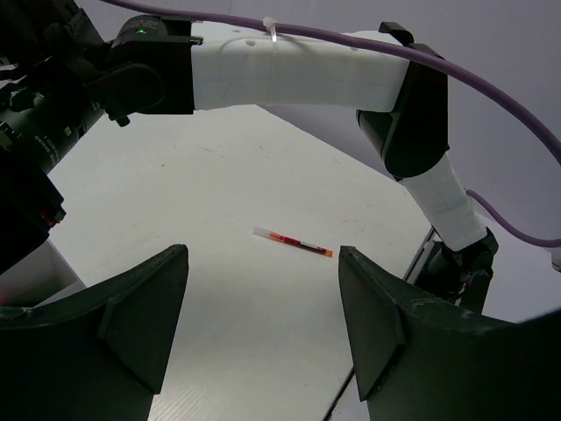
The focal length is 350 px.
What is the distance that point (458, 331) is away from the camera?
0.175 ft

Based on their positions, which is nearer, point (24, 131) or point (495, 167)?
point (24, 131)

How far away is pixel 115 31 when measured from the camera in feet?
2.325

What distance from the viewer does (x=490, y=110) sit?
0.691 meters

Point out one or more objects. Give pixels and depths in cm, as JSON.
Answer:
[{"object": "red pen", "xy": [292, 241], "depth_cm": 59.6}]

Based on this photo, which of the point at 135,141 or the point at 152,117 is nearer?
the point at 135,141

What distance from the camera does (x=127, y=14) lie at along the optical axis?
0.711 m

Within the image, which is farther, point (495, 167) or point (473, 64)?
point (495, 167)

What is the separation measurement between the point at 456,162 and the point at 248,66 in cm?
66.5

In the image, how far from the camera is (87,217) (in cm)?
53.7

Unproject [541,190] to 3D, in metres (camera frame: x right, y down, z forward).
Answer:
(0.551, -0.048, 0.700)

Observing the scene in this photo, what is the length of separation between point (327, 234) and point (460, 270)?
0.735 ft

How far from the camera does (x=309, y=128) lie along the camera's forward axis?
37.32 inches

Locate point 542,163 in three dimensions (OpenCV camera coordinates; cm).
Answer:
(53.5, -10.1, 67.9)

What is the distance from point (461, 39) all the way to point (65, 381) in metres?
0.817

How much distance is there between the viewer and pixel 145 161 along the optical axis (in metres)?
0.670

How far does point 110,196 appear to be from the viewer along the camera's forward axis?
1.905 feet

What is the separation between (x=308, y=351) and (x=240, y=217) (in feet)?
0.849
